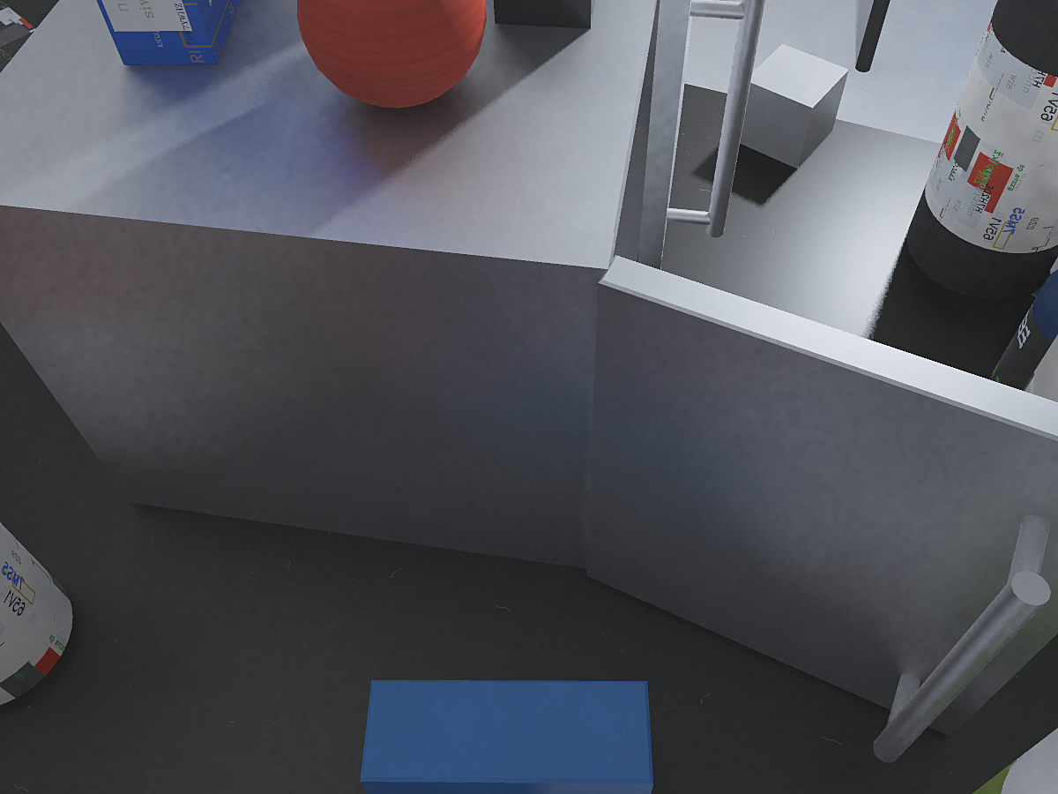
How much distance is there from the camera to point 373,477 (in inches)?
18.08

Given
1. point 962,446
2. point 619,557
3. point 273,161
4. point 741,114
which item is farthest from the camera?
point 741,114

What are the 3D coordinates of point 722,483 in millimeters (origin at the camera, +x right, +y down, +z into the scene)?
(74, 33, 372)

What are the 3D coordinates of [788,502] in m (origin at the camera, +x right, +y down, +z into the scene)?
(0.097, 0.039, 0.360)

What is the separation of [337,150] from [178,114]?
0.069 metres

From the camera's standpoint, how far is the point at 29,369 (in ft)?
1.925

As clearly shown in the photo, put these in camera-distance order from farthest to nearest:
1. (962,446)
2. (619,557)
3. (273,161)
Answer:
(619,557), (273,161), (962,446)

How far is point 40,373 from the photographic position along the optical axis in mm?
436

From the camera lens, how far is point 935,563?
1.136 ft

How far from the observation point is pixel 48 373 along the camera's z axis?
434mm

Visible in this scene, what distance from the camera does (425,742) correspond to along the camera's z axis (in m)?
0.388

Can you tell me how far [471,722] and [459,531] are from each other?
0.382ft

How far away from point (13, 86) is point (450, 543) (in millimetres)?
284

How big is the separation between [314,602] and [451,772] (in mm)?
142

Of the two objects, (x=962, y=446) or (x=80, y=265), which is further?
(x=80, y=265)

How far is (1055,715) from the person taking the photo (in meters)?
0.446

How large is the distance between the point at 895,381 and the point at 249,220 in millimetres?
220

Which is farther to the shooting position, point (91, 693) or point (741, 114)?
point (741, 114)

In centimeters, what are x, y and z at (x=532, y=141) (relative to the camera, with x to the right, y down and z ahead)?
(0.1, -9.5, 35.9)

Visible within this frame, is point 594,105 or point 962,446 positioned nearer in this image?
point 962,446

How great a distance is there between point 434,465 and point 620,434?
101 millimetres

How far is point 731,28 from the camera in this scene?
6.431 feet

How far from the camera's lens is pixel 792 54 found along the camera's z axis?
66.6 centimetres
